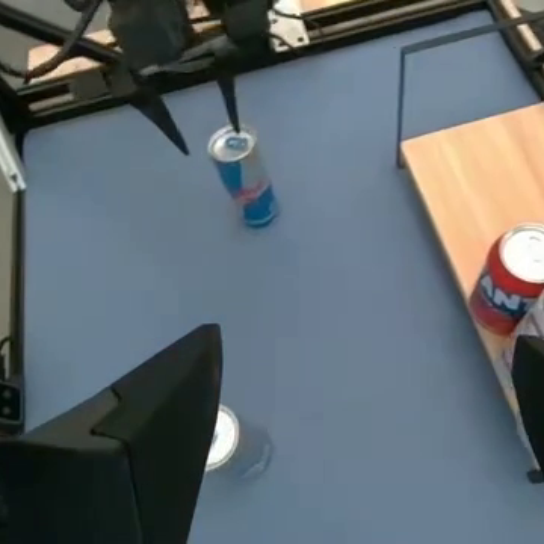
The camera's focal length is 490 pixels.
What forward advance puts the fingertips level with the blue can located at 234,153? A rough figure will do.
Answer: 44 cm.
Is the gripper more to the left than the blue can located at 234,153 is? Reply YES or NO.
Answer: NO.
